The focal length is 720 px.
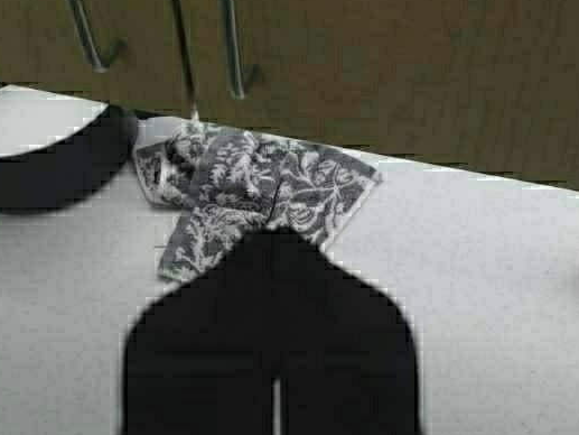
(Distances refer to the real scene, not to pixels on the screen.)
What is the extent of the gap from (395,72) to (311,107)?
0.171 ft

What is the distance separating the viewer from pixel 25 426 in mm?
627

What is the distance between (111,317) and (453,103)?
44.6 centimetres

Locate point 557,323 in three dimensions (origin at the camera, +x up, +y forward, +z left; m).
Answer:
(-0.100, 0.671, -0.252)

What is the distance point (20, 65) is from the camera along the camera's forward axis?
0.417m

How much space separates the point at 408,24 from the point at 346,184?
1.482 ft

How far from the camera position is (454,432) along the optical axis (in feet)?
2.007

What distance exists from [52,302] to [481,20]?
0.528m

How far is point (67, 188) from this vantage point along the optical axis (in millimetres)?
753

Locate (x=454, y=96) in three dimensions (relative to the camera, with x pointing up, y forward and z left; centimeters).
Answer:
(5.9, 35.0, -8.1)

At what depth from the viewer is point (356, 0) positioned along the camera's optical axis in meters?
0.323

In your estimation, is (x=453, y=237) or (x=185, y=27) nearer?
(x=185, y=27)

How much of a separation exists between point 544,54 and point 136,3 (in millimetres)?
197

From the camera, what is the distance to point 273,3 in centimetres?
33.3

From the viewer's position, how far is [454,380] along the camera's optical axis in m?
0.640

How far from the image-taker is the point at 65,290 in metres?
0.710

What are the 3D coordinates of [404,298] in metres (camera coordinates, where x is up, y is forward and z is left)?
(-0.078, 0.692, -0.111)

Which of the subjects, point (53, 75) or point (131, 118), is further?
point (131, 118)

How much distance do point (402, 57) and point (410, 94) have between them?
0.91 inches

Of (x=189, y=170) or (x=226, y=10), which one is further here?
(x=189, y=170)

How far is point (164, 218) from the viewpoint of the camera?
2.498ft
